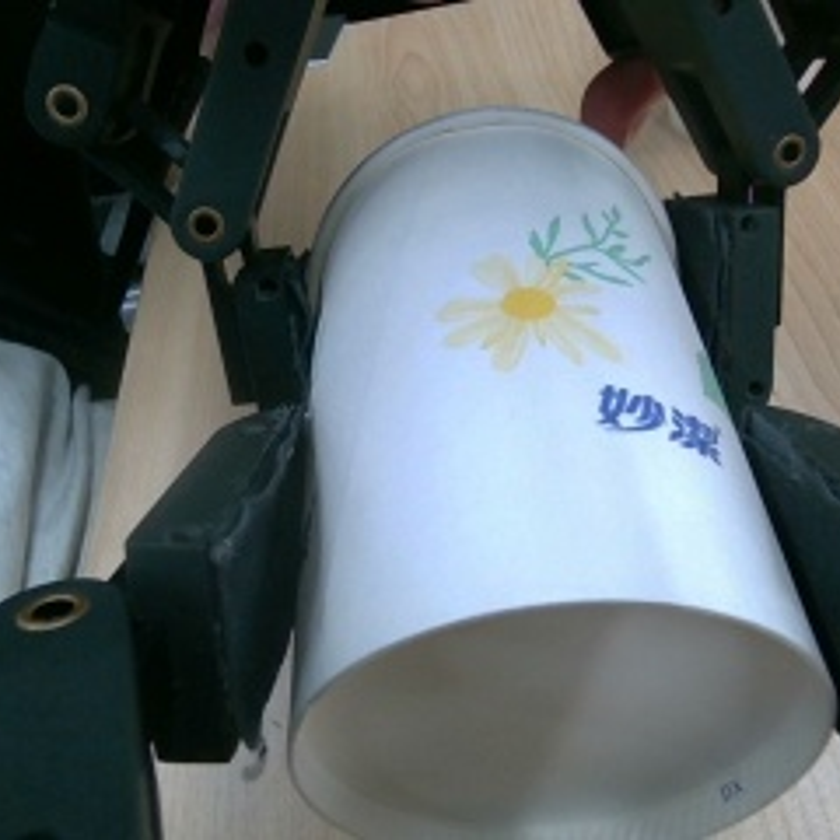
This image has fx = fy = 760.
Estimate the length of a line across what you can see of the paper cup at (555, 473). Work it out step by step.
Physical span ≈ 4.5 cm
Edges: (317, 470), (751, 477)
Span in pixels = √((751 − 317)² + (477 − 470)²) = 434 px
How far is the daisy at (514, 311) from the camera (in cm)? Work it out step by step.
Physical span ≈ 1.6 cm
Edges: (443, 319), (589, 304)
Span in pixels = √((589 − 443)² + (319 − 304)²) = 147 px
Depth = focal length × physical span ÷ span in pixels = 760 × 1.6 ÷ 147 = 8.3 cm
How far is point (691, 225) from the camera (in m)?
0.122
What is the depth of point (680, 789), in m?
0.080
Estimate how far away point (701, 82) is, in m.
0.113
